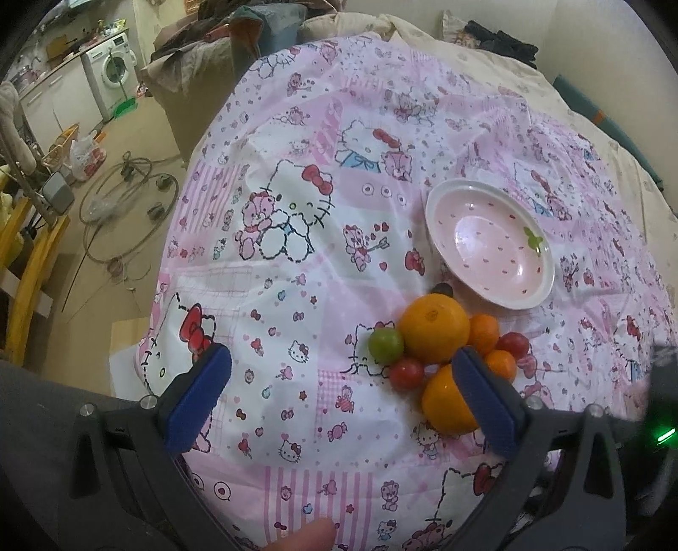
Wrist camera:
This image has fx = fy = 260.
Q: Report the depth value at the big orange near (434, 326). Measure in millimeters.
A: Around 199 millimeters.
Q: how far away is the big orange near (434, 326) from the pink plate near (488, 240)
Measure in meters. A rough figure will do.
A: Around 0.18 meters.
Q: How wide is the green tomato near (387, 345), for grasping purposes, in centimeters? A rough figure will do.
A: Around 3 centimeters.
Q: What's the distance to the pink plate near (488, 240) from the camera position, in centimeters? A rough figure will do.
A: Around 31 centimeters.
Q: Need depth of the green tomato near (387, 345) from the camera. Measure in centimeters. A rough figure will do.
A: Around 20 centimeters.
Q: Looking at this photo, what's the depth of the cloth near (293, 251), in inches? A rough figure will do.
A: Around 9 inches.
